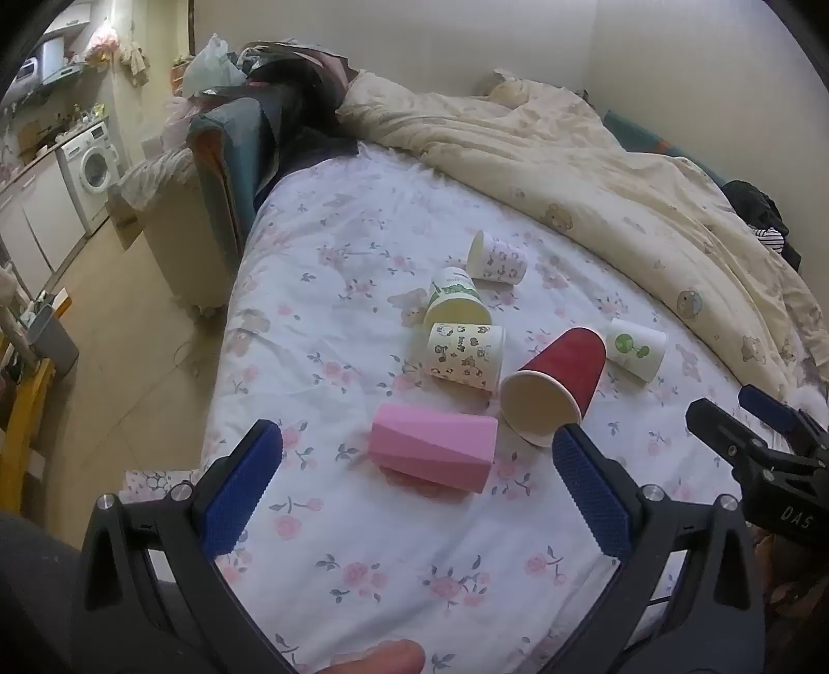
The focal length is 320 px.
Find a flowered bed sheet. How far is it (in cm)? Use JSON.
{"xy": [369, 556], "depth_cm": 20.1}
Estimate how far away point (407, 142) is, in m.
0.739
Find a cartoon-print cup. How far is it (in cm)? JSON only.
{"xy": [461, 352], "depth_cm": 29.0}
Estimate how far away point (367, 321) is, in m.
0.372
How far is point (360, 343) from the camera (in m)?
0.348
